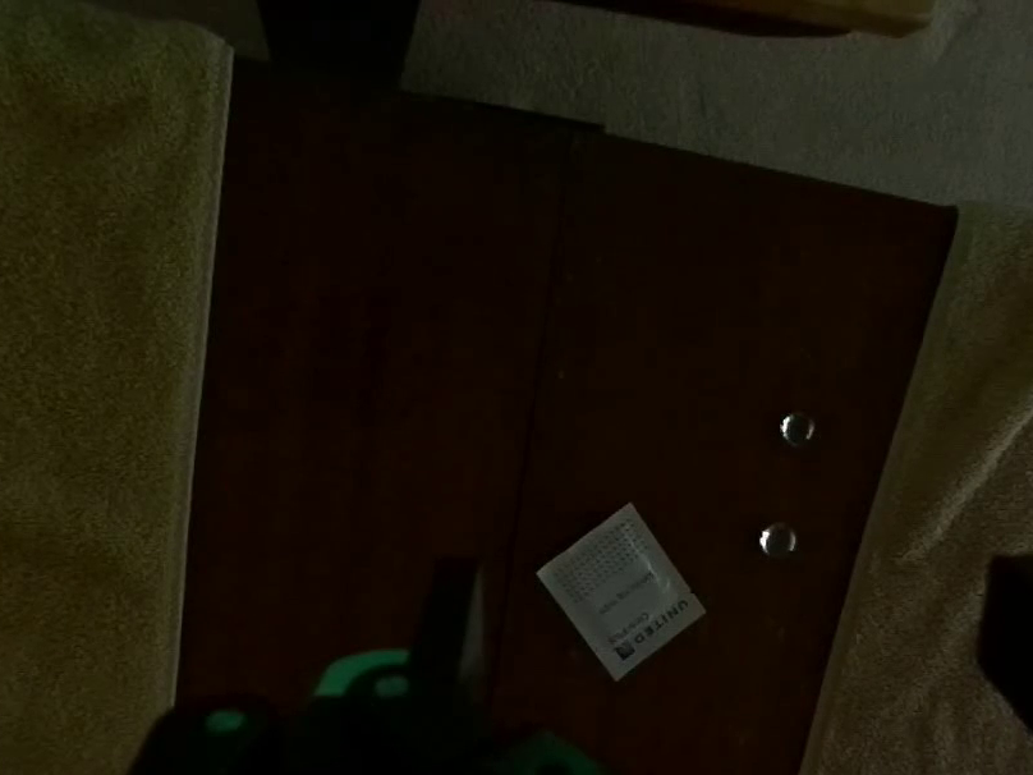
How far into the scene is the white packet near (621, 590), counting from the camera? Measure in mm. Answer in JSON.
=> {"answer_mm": 514}
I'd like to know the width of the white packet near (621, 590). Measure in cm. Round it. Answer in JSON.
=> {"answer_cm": 6}
